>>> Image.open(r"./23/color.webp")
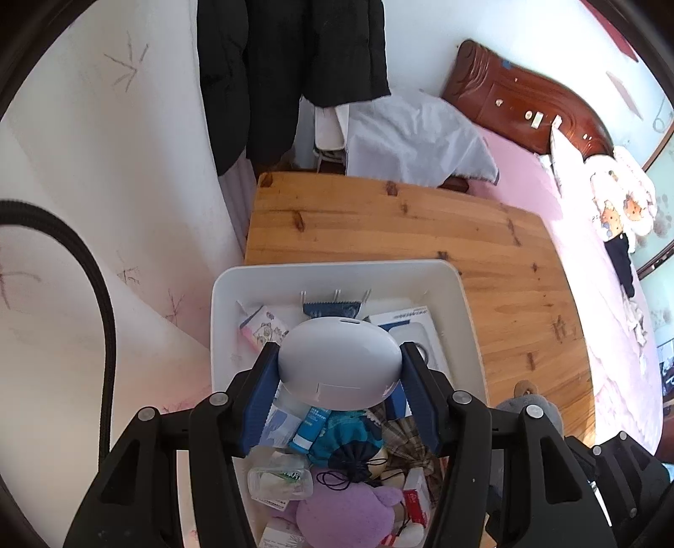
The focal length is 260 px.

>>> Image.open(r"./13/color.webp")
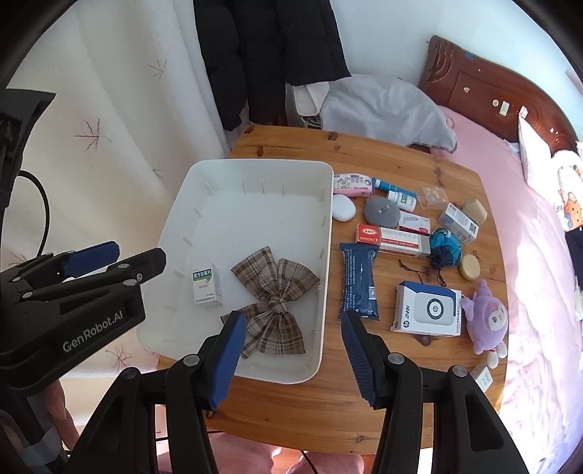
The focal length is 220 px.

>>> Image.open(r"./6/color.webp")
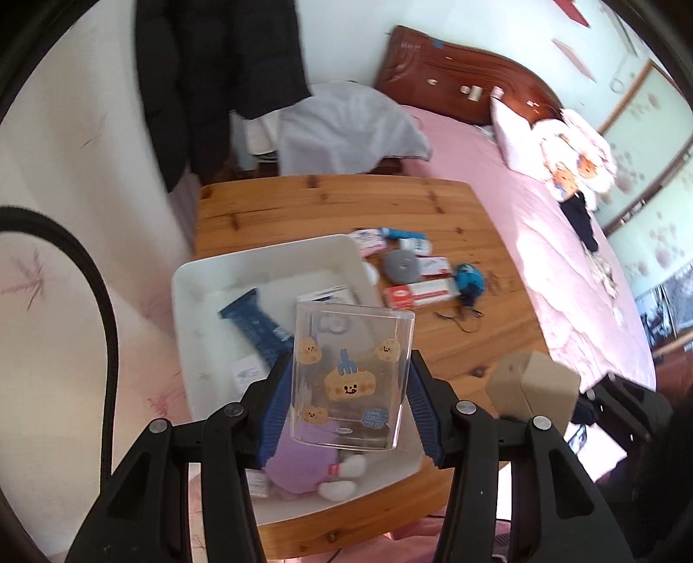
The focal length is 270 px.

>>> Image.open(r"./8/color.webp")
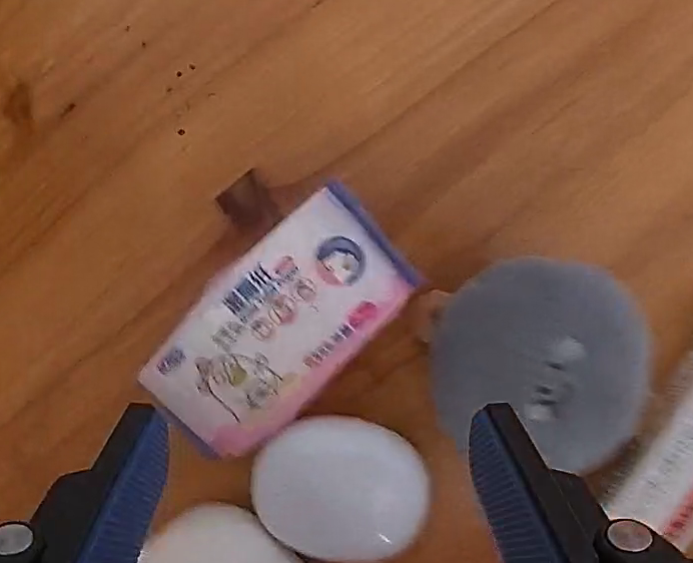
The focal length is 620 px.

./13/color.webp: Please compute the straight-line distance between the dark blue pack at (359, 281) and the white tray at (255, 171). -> approx. 254 mm
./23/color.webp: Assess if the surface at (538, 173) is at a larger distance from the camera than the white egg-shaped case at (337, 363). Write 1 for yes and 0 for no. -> 1
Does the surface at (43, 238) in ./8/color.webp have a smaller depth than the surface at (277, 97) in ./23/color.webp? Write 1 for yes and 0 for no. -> 1
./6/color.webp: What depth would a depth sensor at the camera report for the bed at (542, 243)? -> approx. 834 mm
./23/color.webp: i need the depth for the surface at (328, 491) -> approx. 170 mm
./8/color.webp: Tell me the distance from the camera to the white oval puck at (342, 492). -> approx. 167 mm
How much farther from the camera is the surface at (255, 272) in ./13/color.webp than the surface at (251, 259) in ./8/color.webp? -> 186 mm
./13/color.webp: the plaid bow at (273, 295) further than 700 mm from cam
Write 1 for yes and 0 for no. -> 0
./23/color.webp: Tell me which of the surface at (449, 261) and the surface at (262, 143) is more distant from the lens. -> the surface at (262, 143)
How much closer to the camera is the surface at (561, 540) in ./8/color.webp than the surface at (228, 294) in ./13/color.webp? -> 280 mm
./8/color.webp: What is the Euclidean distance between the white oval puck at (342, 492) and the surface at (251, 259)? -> approx. 71 mm
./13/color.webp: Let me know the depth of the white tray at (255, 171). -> approx. 374 mm
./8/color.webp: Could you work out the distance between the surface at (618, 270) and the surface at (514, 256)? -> approx. 30 mm
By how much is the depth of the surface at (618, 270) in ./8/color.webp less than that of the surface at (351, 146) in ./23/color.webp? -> 432 mm
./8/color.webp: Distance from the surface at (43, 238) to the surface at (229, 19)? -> approx. 93 mm
